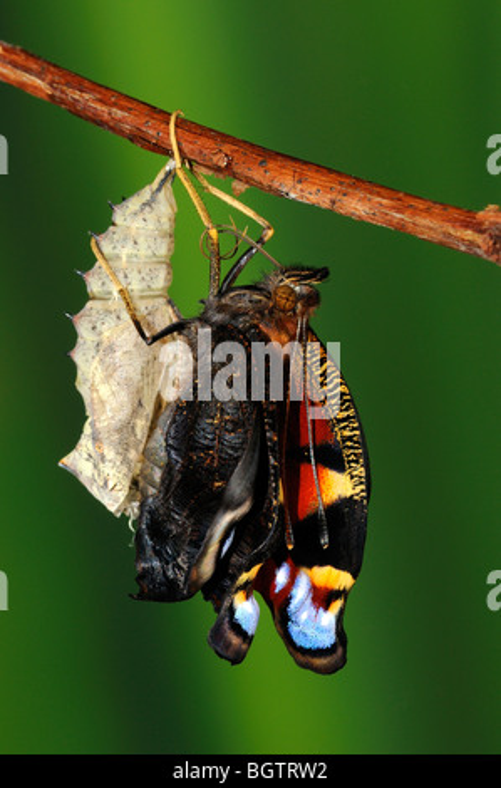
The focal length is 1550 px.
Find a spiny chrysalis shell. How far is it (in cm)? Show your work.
Pixel: (124, 351)
Edge pixels: (104, 505), (168, 166)
Size in the image = sqrt((168 - 104)^2 + (505 - 166)^2) = 345 px
True size ≈ 2.4 cm
Depth = focal length * true size / size in the image = 1550 * 2.4 / 345 = 10.8 cm
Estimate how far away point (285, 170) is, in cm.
10.2
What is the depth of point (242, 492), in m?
0.099
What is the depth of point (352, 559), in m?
0.104
